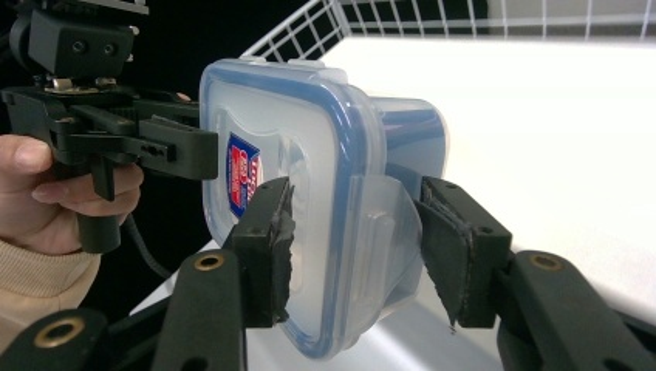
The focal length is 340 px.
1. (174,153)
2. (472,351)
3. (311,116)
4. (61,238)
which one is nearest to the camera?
(311,116)

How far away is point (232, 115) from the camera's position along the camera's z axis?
0.15 metres

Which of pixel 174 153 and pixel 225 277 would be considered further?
pixel 174 153

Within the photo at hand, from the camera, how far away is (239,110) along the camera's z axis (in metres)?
0.14

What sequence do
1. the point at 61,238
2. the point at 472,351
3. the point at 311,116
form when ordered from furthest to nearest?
the point at 472,351 → the point at 61,238 → the point at 311,116

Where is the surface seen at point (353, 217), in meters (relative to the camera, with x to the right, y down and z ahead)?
(0.006, 0.008, 0.081)

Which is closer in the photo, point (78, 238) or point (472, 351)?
point (78, 238)

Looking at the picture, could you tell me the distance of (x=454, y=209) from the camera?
79 millimetres

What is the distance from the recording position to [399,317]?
34.9 cm

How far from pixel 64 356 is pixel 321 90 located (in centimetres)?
7.1

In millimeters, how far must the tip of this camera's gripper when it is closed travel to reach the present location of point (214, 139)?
85

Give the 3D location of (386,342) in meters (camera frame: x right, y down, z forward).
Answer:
(0.059, 0.159, 0.339)

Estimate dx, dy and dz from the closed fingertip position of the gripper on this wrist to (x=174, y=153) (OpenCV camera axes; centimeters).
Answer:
(-8.2, -2.2, 4.8)

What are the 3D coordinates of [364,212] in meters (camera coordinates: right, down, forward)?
(0.009, 0.007, 0.082)

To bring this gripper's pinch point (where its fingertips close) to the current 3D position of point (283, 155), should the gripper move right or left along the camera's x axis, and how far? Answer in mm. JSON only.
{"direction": "left", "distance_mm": 22}

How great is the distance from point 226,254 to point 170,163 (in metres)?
0.11

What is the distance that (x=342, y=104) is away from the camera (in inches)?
3.09

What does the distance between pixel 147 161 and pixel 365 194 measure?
0.13 meters

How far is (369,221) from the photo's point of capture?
8.3cm

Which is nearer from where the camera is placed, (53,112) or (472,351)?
(53,112)

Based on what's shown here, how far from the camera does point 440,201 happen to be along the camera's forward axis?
87 millimetres

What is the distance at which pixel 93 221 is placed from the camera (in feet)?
0.78

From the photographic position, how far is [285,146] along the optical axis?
0.10 m

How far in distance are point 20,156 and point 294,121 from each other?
174mm

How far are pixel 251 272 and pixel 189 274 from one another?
0.01 metres

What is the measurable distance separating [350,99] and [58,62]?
0.632 feet

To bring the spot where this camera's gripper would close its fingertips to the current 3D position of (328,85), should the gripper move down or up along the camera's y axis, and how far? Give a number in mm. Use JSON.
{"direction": "up", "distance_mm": 31}
